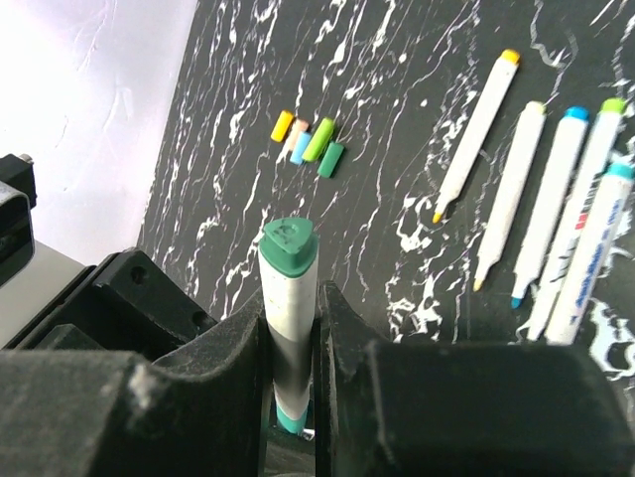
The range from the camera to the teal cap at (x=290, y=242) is 9.0 cm.
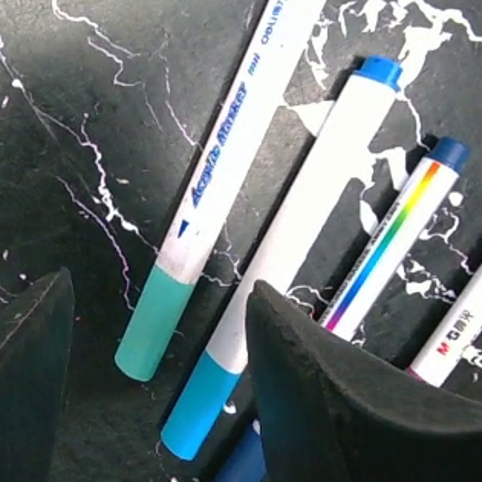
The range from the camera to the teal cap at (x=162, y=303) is 16.1 cm.
